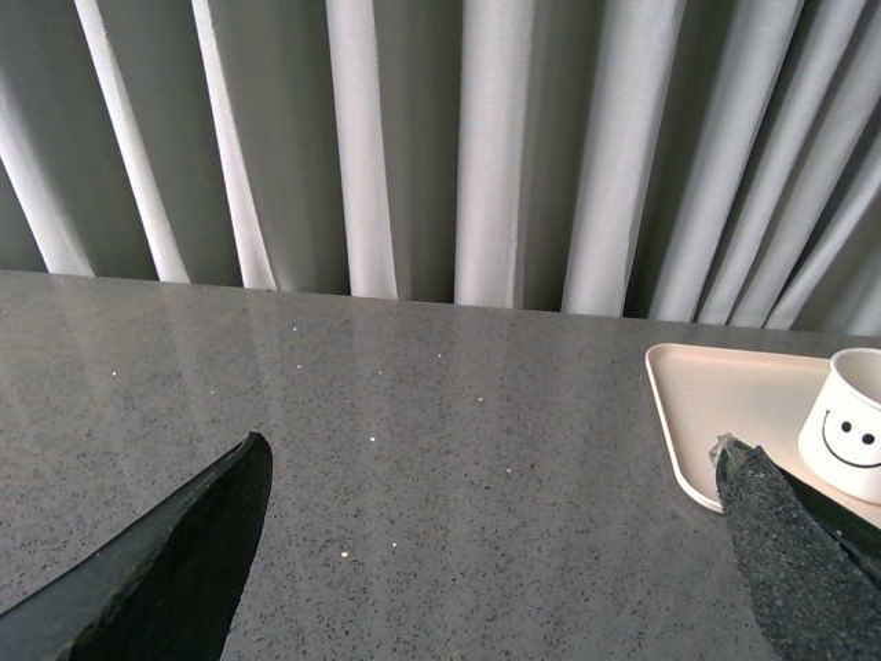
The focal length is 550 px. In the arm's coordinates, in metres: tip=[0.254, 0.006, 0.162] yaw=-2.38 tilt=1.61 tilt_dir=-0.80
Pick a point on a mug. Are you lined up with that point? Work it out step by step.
Mug: at (840, 439)
Going straight down, the gripper lands: below the image
Error right in the image ≈ 0.296 m
Error up in the image ≈ 0.245 m
Image right, in the arm's axes = (cos(yaw), sin(yaw)) = (cos(-2.38), sin(-2.38)) = (-0.724, -0.690)
Image up, in the arm's axes = (-sin(yaw), cos(yaw)) = (0.690, -0.724)
Move = error right * image right + error up * image up = 0.296 * (-0.724, -0.690) + 0.245 * (0.690, -0.724) = (-0.045, -0.382) m
Target = tip + move = (0.254, 0.006) + (-0.045, -0.382) = (0.209, -0.376) m
Distance to move = sqrt((-0.045)^2 + (-0.382)^2) = 0.385 m
Lined up (within 0.02 m)? 0.385 >= 0.02, so no
